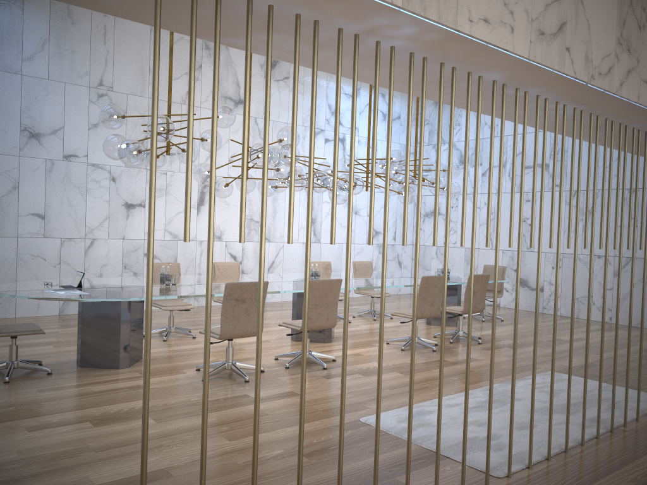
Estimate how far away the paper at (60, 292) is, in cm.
555.2
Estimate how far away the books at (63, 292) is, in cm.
546.0
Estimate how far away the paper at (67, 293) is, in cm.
537.8
